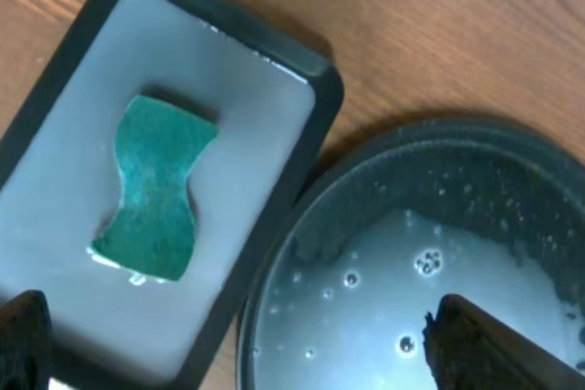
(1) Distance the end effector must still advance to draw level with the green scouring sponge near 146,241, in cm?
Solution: 20.5 cm
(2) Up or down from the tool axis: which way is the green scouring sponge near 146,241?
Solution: down
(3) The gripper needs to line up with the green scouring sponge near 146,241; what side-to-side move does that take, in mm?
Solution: 63 mm left
